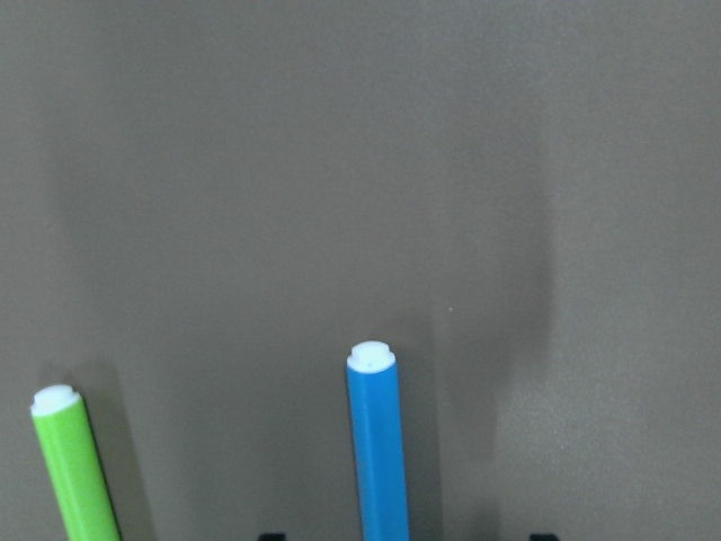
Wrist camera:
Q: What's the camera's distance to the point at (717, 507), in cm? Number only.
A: 17.6
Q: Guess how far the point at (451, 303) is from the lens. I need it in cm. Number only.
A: 17.0
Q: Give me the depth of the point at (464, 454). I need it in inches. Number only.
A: 7.1
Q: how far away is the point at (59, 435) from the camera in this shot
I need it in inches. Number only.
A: 7.1
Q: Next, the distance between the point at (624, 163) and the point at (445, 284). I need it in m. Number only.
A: 0.065
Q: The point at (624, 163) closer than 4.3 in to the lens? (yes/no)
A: no
